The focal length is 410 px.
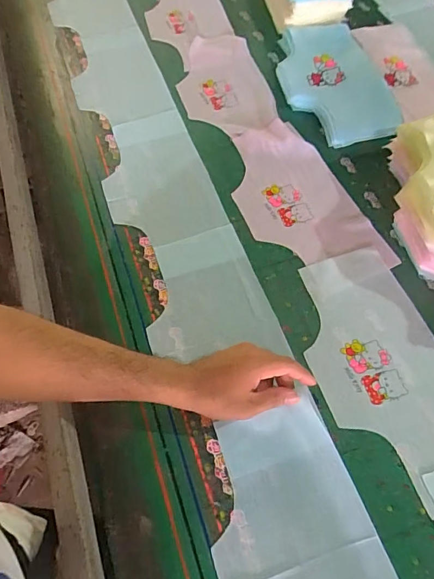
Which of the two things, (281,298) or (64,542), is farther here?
(281,298)

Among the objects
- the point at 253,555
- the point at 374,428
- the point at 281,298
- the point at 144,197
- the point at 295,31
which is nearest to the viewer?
the point at 253,555

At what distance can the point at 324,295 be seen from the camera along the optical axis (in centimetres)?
57.1

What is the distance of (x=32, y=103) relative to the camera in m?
0.809

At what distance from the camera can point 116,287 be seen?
0.568m

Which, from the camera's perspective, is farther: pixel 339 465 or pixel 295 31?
pixel 295 31

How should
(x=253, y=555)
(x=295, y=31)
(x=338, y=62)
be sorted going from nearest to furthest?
(x=253, y=555)
(x=338, y=62)
(x=295, y=31)

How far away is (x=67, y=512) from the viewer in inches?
18.02

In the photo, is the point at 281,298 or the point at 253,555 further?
the point at 281,298

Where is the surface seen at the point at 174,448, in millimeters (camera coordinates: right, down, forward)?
(-50, 185, 475)

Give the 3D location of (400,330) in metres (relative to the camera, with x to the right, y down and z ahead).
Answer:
(0.241, 0.054, 0.545)

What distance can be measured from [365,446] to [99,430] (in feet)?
1.043

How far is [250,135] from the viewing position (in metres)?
0.716

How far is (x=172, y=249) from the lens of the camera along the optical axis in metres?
0.601

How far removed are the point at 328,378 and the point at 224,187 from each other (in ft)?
1.124

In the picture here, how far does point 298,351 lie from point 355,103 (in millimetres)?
478

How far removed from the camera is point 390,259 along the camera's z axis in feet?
1.966

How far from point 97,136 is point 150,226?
0.222m

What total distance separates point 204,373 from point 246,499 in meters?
0.147

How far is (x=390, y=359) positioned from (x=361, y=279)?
0.119 meters

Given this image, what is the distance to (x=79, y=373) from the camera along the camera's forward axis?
403 millimetres

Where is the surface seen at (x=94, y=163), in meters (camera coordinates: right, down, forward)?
(-0.206, -0.212, 0.688)

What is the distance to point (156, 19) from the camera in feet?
3.112
